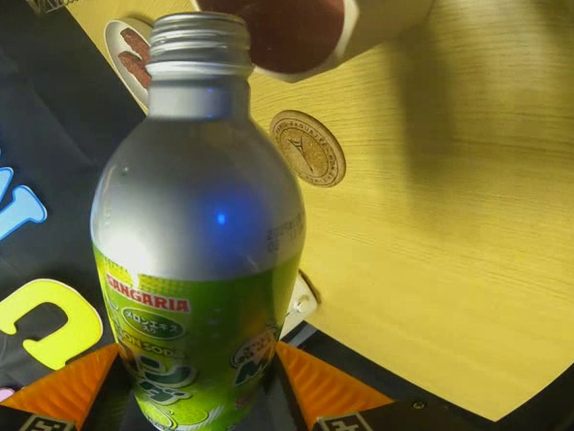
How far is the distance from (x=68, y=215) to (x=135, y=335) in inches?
28.02

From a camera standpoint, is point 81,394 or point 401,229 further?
point 401,229

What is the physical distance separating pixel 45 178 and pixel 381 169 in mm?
700

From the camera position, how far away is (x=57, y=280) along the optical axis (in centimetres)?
63.2

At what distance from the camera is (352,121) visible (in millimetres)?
279

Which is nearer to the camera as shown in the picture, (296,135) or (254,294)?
(254,294)

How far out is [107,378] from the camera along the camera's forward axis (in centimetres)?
9.5

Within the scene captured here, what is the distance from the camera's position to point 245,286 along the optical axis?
80 mm

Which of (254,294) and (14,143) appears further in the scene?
(14,143)

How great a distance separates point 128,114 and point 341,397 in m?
0.761

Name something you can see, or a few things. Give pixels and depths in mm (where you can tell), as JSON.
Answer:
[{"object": "silver bottle", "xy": [197, 217], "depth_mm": 69}, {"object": "wooden table", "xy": [490, 179]}, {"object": "round tan coaster", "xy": [307, 148], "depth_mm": 353}, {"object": "small white dish", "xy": [114, 44], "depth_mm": 402}]

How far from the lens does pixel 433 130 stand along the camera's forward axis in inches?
8.79

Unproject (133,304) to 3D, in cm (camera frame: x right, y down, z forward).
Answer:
(-4.1, 2.9, 7.7)

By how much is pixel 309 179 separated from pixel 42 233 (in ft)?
2.116

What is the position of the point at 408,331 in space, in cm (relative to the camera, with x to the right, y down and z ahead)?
(21.3, 21.0, 46.7)

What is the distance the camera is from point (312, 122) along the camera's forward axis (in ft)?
1.038

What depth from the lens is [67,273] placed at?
64.4 centimetres

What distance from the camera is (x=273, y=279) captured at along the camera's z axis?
87 millimetres
